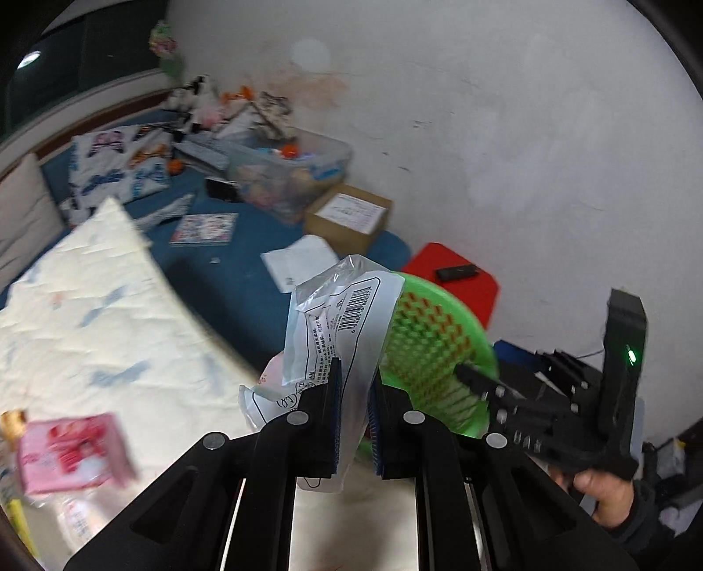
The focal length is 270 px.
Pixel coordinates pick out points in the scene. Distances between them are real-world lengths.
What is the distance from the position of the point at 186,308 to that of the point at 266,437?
255 millimetres

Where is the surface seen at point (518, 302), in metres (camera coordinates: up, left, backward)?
(-0.013, -0.602, -0.833)

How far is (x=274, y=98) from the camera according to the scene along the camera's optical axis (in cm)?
85.3

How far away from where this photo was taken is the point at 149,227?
0.766m

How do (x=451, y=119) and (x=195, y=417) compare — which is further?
(x=451, y=119)

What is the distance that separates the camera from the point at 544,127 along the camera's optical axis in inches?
19.16

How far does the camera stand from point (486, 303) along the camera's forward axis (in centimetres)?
68.1

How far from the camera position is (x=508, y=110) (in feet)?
1.715

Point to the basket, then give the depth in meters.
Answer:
(433, 347), 0.442 meters

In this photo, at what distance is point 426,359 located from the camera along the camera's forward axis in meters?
0.461

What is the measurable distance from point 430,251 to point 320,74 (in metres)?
0.779

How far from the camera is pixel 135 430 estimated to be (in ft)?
0.534

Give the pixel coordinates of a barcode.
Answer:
(351,308)

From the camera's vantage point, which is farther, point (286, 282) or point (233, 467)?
point (286, 282)

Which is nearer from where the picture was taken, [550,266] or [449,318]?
[449,318]

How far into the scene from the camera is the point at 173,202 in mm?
893

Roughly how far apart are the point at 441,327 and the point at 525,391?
0.851 ft

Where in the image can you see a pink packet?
(70, 453)

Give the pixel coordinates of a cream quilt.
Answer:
(88,316)

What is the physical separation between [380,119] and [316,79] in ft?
1.051

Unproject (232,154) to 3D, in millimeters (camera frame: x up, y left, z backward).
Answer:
(529, 433, -824)
